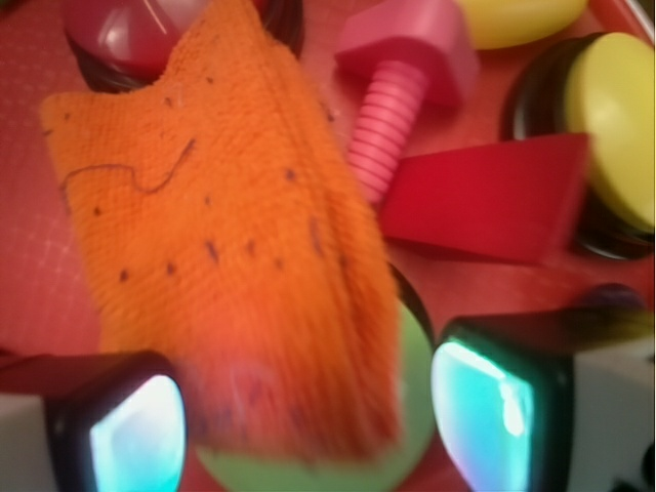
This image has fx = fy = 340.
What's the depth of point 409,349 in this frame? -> 3.6 in
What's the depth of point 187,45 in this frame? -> 3.4 in
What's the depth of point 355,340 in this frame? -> 1.9 in
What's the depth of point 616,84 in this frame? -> 3.6 in
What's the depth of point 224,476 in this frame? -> 3.5 in
